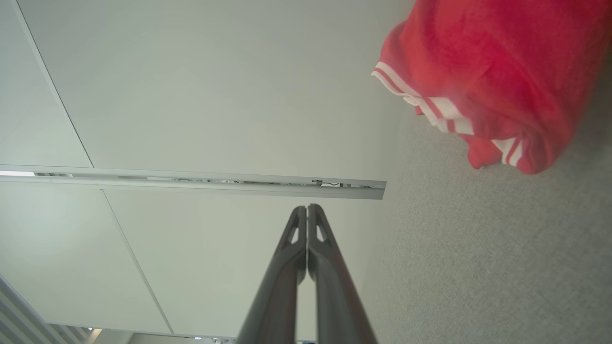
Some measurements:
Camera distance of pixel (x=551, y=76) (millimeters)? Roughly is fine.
104 mm

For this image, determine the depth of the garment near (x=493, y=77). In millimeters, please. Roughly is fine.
130 mm

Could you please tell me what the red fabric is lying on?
The red fabric is lying on a grey surface.

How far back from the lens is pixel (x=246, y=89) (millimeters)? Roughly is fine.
531 mm

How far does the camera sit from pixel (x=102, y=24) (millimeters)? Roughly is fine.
456 mm

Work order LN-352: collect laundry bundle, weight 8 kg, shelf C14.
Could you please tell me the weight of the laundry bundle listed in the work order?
The listed weight of the laundry bundle is 8 kg.

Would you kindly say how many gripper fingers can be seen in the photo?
Two gripper fingers can be seen.

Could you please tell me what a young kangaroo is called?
A young kangaroo is called a joey.

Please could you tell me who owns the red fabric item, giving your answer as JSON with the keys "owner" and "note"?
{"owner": null, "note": "The photo can't show who owns it, so I can't tell."}

